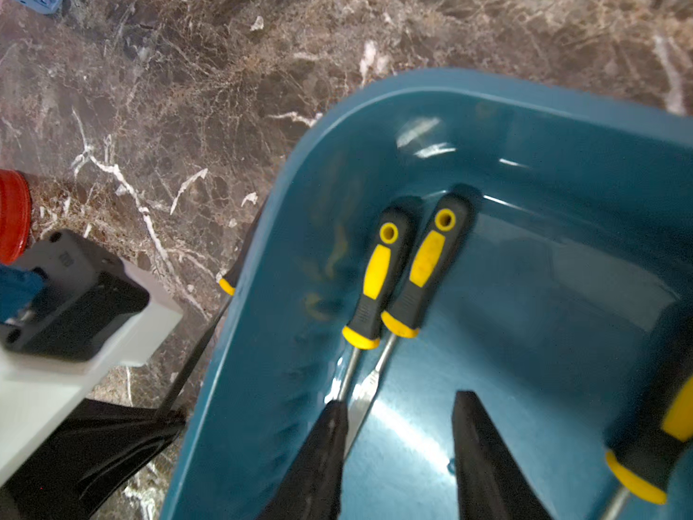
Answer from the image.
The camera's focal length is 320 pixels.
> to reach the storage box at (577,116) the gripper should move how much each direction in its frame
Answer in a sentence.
Go 4 centimetres right, 8 centimetres up and 2 centimetres forward.
